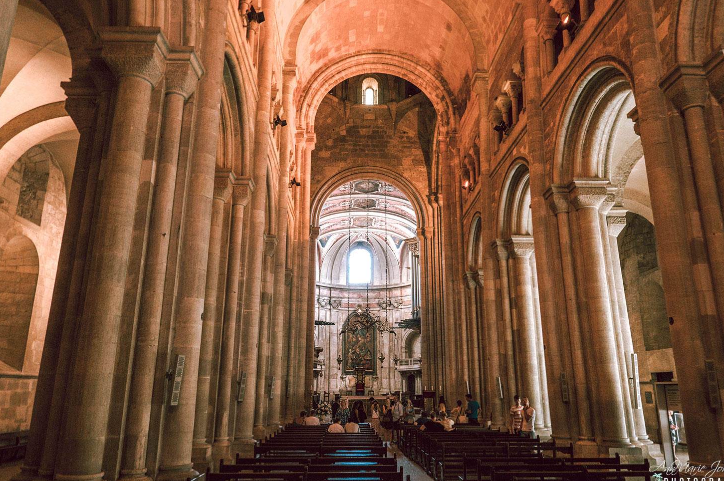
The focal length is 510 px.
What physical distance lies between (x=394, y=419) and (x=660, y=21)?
1537 cm

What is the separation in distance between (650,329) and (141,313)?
1808 cm

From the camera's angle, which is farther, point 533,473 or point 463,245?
point 463,245

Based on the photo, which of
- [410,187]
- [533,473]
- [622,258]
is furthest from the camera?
[410,187]

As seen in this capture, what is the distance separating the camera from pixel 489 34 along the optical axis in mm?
17464

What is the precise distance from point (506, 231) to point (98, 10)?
12.4 meters

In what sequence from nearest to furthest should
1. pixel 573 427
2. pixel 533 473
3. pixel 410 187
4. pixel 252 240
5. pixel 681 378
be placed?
1. pixel 533 473
2. pixel 681 378
3. pixel 573 427
4. pixel 252 240
5. pixel 410 187

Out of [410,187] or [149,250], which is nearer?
[149,250]

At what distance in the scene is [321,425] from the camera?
14.3 meters

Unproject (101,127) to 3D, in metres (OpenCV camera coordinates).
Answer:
(-3.49, -1.51, 6.92)

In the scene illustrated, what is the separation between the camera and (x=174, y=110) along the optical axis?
7.24 meters

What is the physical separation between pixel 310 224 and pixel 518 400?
17.8 metres

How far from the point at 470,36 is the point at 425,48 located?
4051 mm

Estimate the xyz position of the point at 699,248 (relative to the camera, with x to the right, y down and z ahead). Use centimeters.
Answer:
(450, 10, 681)

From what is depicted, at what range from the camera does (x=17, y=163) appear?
47.3ft

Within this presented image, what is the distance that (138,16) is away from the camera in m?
6.84

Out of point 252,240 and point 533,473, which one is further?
point 252,240

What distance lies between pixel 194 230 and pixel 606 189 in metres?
8.46

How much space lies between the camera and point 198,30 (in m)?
8.22

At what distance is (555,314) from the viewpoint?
1128 cm

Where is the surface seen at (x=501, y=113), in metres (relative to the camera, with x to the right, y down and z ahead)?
(4.50, -4.10, 16.46)

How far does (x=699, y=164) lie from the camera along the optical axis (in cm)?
694

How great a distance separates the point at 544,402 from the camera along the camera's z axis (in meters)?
14.4
